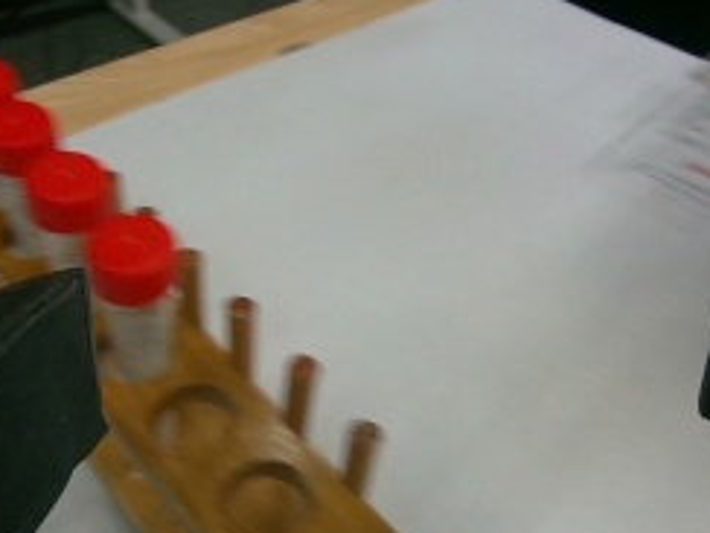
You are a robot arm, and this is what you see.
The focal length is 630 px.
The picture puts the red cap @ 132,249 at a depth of 14 cm.
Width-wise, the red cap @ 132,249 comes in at 2 cm.
